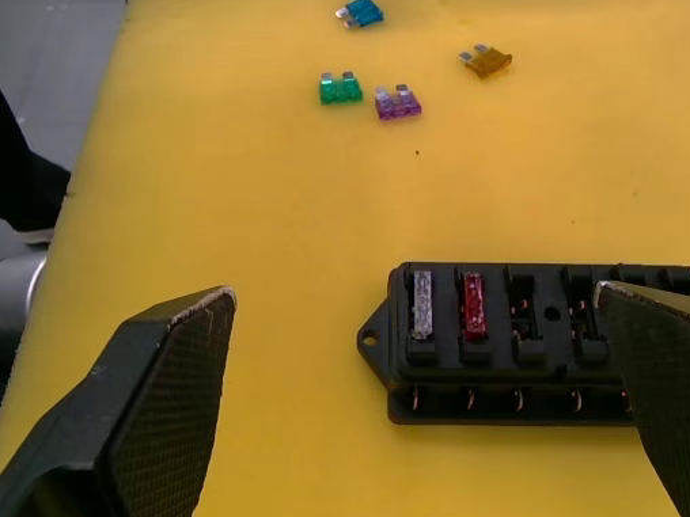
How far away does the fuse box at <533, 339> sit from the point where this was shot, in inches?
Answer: ~6.4 in.
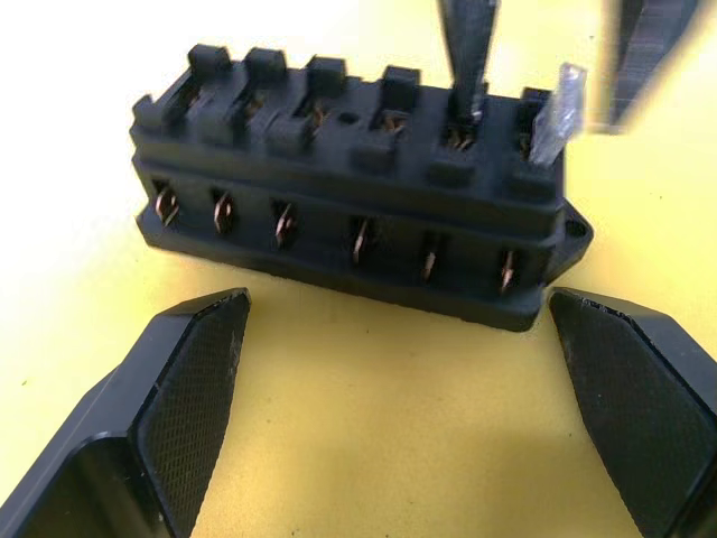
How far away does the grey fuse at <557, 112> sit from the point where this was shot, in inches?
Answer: ~3.0 in.
